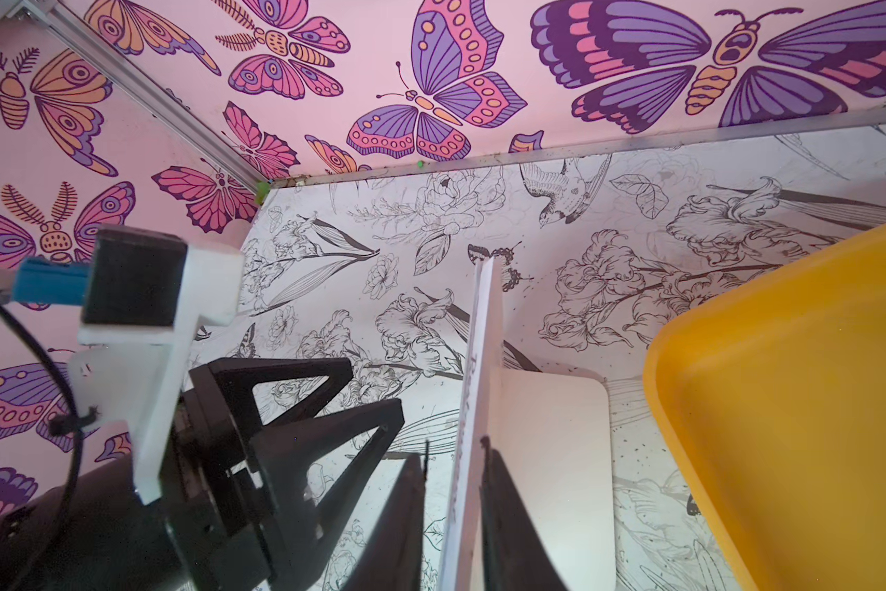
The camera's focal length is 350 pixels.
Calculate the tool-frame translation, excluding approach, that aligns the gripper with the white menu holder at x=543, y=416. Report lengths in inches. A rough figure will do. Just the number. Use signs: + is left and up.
(-3, -6)
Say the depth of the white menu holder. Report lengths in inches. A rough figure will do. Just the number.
12
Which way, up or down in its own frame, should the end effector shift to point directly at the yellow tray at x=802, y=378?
down
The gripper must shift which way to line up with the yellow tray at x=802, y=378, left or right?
right
